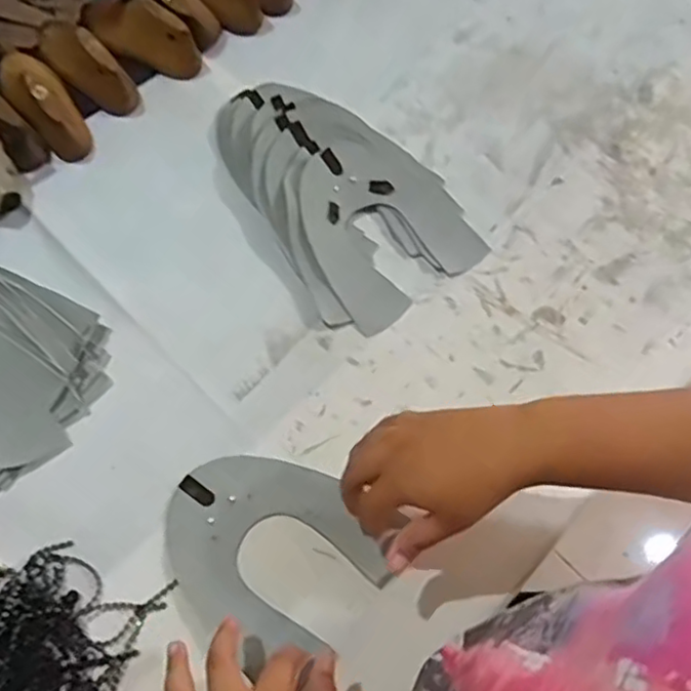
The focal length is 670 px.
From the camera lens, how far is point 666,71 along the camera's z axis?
2.351 feet

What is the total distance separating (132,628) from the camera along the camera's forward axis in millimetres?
456

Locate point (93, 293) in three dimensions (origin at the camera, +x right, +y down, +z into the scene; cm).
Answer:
(-21.9, -4.4, 58.3)

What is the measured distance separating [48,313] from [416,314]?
301 millimetres

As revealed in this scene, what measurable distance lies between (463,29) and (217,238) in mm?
365

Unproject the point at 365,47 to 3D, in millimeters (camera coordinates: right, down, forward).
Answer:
(21, -313, 729)

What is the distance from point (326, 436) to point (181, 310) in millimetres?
169

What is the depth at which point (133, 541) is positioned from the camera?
48.7cm

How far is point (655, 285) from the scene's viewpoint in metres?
0.59

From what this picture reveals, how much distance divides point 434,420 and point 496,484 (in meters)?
0.06

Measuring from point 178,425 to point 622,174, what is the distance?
47.7cm

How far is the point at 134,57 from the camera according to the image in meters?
0.71

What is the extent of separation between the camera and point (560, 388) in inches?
21.44

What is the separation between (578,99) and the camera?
2.324ft

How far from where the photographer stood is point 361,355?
22.09 inches

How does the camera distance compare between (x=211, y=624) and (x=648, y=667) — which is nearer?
(x=648, y=667)

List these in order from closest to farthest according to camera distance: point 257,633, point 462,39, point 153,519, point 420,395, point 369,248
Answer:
point 257,633, point 153,519, point 420,395, point 369,248, point 462,39

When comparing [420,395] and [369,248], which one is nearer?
[420,395]

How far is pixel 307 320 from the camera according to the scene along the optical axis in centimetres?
57.1

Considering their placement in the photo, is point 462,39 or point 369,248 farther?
point 462,39

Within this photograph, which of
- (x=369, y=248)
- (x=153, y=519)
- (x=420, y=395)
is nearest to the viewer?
(x=153, y=519)

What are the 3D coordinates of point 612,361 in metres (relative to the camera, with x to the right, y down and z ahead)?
(0.225, 0.014, 0.563)

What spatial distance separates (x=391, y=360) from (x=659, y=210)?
0.30m
